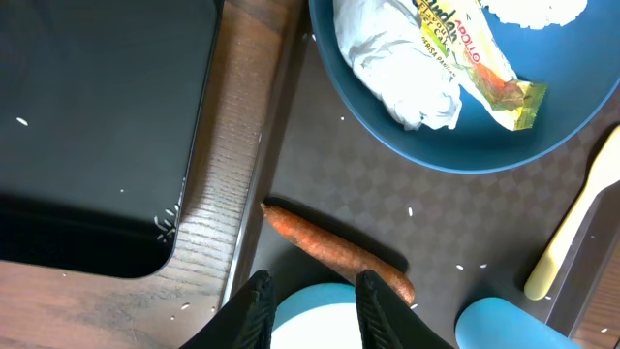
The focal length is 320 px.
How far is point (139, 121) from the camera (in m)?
0.201
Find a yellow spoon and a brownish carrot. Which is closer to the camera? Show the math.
Yellow spoon: at (604, 175), depth ≈ 25.2 cm
Brownish carrot: at (343, 256), depth ≈ 21.8 cm
Depths: 21.8 < 25.2
Answer: brownish carrot
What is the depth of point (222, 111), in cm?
20.9
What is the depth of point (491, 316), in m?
0.245
